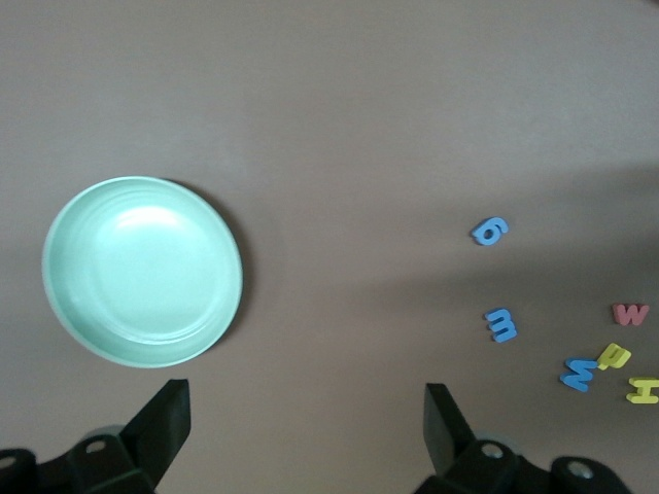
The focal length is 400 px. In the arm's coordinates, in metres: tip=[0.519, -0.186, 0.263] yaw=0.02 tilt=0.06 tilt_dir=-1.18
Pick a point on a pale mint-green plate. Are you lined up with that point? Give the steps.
Pale mint-green plate: pixel (142, 270)
Where the gripper would land: (318, 273)
Error right in the image ≈ -0.188 m
Error up in the image ≈ 0.009 m
Image right, in the arm's axes = (cos(yaw), sin(yaw)) = (cos(0.02), sin(0.02)) = (1.000, 0.020)
Image up, in the arm's axes = (-sin(yaw), cos(yaw)) = (-0.020, 1.000)
Move = error right · image right + error up · image up = -0.188 · (1.000, 0.020) + 0.009 · (-0.020, 1.000) = (-0.188, 0.005) m
Goal = tip + move = (0.519, -0.186) + (-0.188, 0.005) = (0.331, -0.181) m
Length of the move = √((-0.188)² + 0.005²) = 0.188 m
Lined up (within 0.02 m)? 0.188 ≥ 0.02, so no
